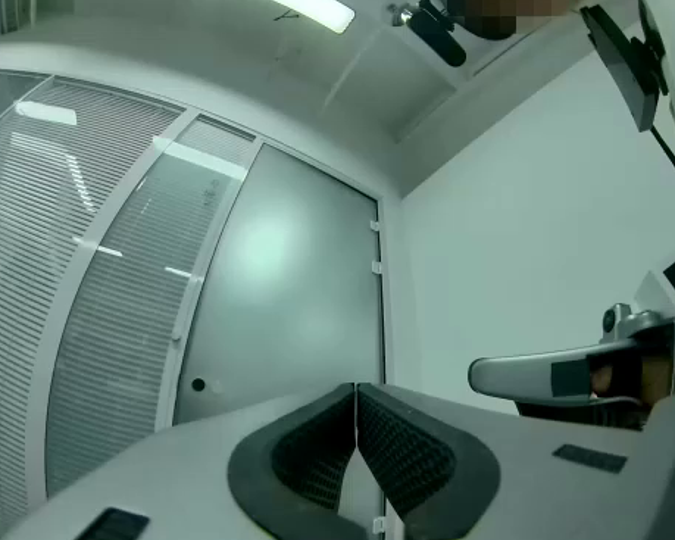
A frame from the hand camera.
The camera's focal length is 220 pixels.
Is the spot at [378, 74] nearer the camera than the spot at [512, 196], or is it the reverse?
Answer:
the spot at [512, 196]
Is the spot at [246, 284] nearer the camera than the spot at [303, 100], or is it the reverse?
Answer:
the spot at [246, 284]
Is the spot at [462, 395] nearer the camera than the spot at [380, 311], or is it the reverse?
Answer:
the spot at [462, 395]
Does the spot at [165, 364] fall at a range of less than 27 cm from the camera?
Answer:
no
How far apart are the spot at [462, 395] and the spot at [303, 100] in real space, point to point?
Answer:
around 223.0 cm
